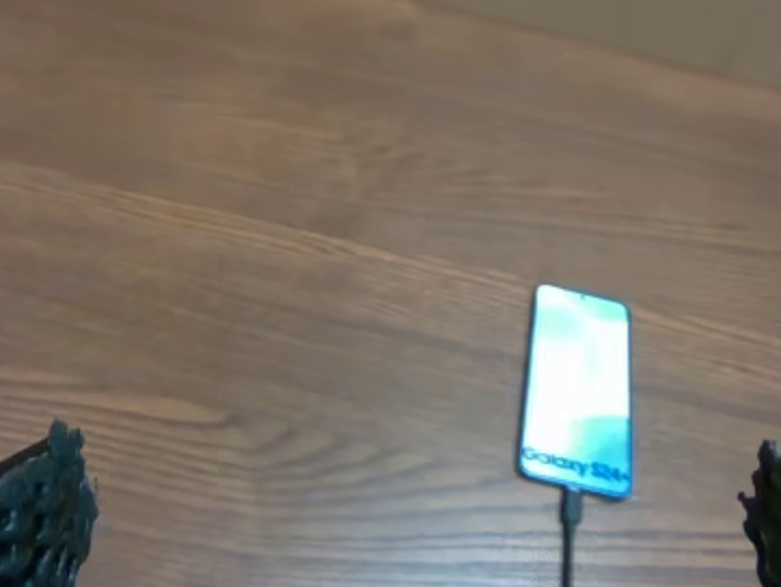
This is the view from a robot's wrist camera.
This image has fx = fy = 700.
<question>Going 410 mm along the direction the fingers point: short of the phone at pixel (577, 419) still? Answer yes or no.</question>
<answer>no</answer>
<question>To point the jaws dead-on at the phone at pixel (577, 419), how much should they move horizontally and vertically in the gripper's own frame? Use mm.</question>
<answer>Move 102 mm right and 252 mm down.</answer>
